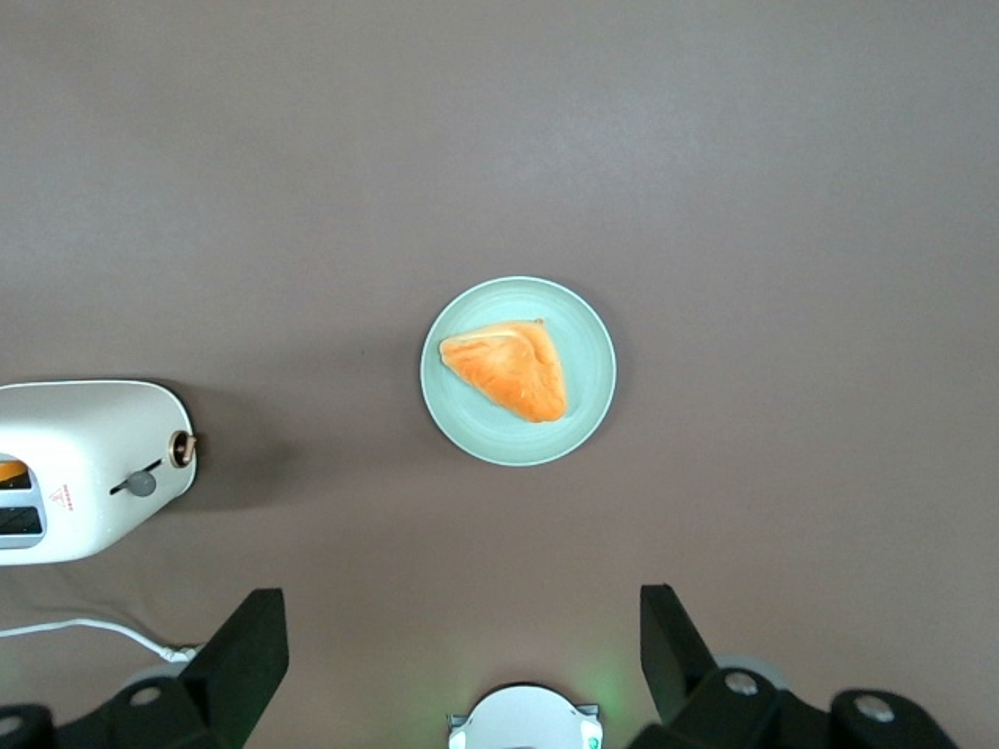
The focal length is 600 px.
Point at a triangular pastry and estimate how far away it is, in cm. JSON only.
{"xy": [509, 367], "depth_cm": 59.3}
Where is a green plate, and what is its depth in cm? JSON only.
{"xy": [587, 422], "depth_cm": 63.5}
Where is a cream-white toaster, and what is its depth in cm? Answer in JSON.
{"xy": [86, 468], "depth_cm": 50.3}
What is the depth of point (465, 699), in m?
0.73
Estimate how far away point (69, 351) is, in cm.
63.9
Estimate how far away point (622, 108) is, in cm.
57.7
